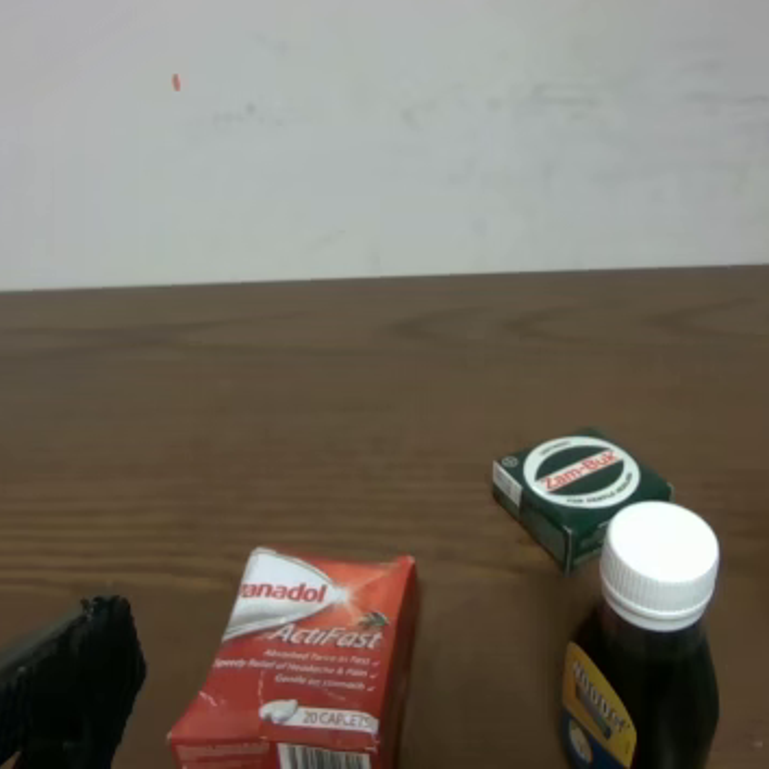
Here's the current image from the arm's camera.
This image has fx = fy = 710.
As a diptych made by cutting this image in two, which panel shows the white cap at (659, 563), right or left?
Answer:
Right
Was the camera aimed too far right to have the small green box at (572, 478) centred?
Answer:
No
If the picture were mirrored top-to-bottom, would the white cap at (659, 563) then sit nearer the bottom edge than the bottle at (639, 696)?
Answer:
Yes
